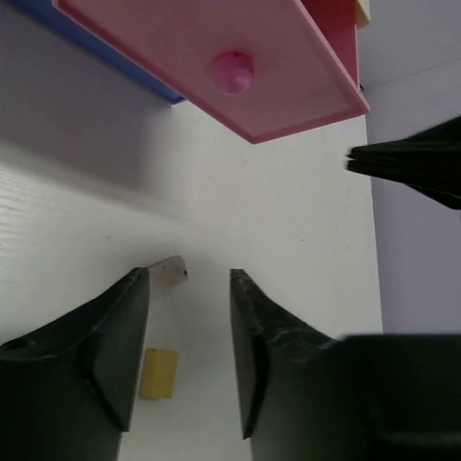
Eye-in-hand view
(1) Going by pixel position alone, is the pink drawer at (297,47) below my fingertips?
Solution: No
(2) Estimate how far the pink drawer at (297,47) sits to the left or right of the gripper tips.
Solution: Right by 4.7 cm
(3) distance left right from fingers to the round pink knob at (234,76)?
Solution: Right by 2.0 cm
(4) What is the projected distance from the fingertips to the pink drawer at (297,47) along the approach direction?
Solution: About 8.6 cm
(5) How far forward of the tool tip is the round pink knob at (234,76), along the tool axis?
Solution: About 8.4 cm
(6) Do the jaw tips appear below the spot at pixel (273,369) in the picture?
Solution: No
